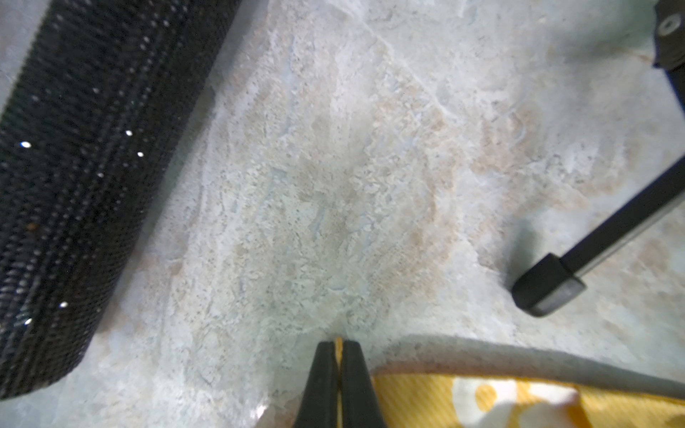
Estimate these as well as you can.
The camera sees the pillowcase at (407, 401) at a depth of 9 centimeters.
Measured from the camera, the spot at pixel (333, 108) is 10 centimeters away.
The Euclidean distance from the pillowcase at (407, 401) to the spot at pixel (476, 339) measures 3 centimeters.
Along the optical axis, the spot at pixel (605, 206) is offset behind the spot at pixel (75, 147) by 2 centimeters.
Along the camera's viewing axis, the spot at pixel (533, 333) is 9 centimeters out.
